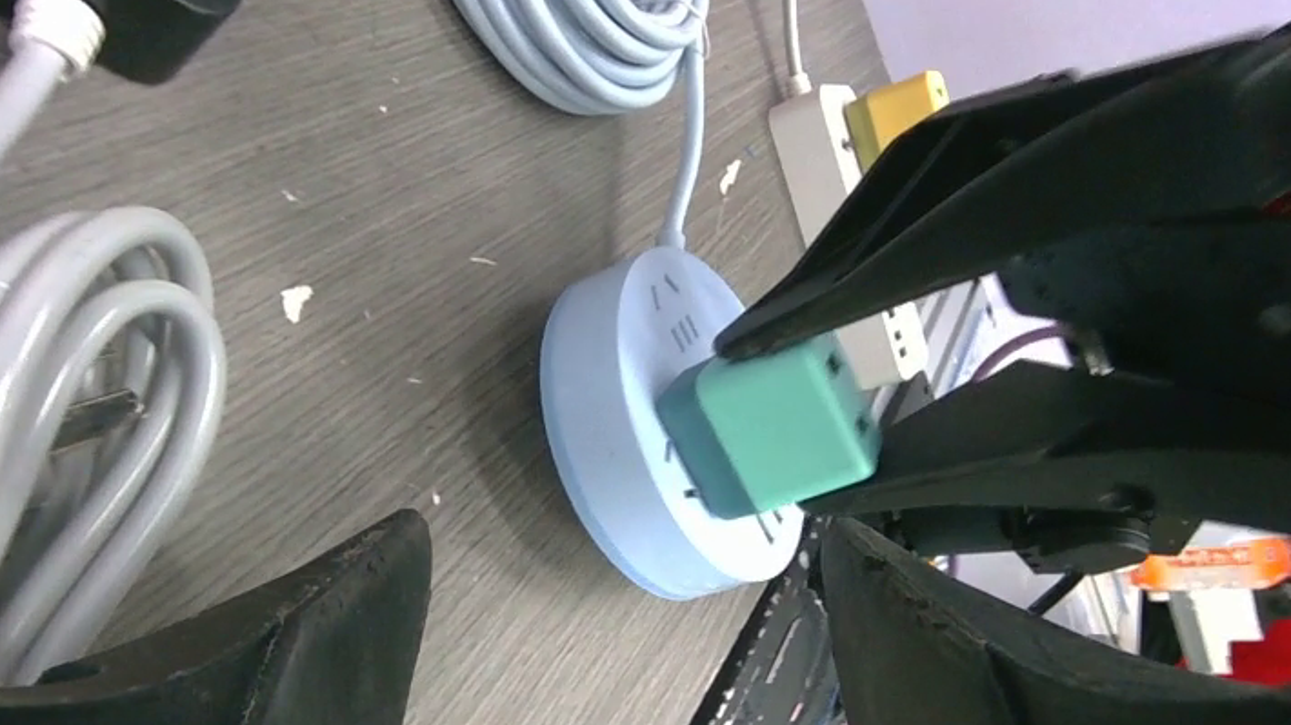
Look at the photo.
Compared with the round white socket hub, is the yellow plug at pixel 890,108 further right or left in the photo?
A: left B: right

B: right

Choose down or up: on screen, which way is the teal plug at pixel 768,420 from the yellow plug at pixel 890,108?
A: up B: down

B: down

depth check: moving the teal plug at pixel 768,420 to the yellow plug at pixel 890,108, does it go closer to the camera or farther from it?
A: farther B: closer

A: farther

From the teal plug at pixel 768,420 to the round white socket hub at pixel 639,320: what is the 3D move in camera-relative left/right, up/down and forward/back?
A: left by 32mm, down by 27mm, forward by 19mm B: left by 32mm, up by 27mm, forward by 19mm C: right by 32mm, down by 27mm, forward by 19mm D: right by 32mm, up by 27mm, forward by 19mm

B: left by 32mm, up by 27mm, forward by 19mm

